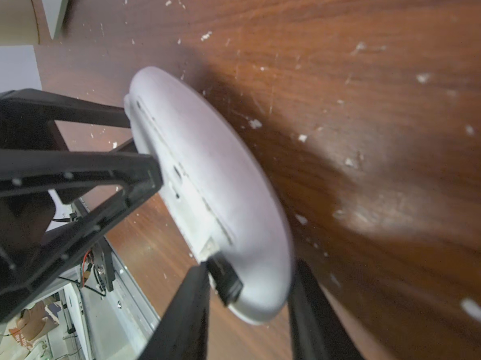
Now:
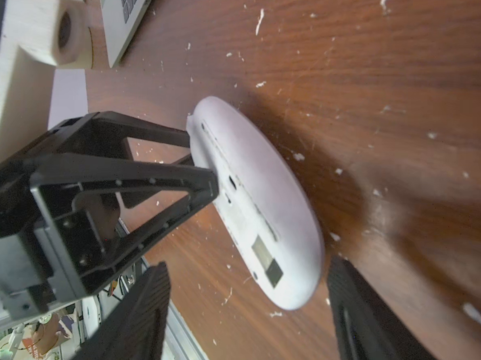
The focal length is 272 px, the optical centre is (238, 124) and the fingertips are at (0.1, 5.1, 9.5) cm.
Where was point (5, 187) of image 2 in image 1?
out of view
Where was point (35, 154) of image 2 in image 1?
out of view
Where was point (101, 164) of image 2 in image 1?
out of view
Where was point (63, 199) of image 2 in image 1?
out of view
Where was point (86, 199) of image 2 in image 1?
out of view
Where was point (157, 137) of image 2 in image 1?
[91, 118]
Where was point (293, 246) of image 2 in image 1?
[253, 249]
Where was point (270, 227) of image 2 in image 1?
[223, 227]
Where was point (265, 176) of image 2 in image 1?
[214, 161]
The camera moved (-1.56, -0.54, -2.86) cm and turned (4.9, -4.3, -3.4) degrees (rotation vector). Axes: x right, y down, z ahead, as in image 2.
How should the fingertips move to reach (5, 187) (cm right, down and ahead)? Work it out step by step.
Same point in image 1: out of view, so can't triangulate
Estimated depth: about 12.2 cm
Right of the camera = (x - centre x) * depth / focal length = (5 - 238) * 12.2 / 272 = -10.5 cm
Down from the camera = (y - centre y) * depth / focal length = (187 - 124) * 12.2 / 272 = 2.8 cm
Offset = (right, down, depth) - fingertips = (-10.5, 2.8, 12.2) - (0.1, 5.1, 9.5) = (-10.6, -2.3, 2.7) cm
Is that point where the fingertips would close? no
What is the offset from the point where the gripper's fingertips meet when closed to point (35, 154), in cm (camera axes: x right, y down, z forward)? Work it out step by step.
Same point in image 1: out of view, so can't triangulate
Estimated depth: about 13.7 cm
Right of the camera = (x - centre x) * depth / focal length = (35 - 238) * 13.7 / 272 = -10.2 cm
Down from the camera = (y - centre y) * depth / focal length = (154 - 124) * 13.7 / 272 = 1.5 cm
Offset = (right, down, depth) - fingertips = (-10.2, 1.5, 13.7) - (0.1, 5.1, 9.5) = (-10.3, -3.6, 4.2) cm
Is that point where the fingertips would close? no
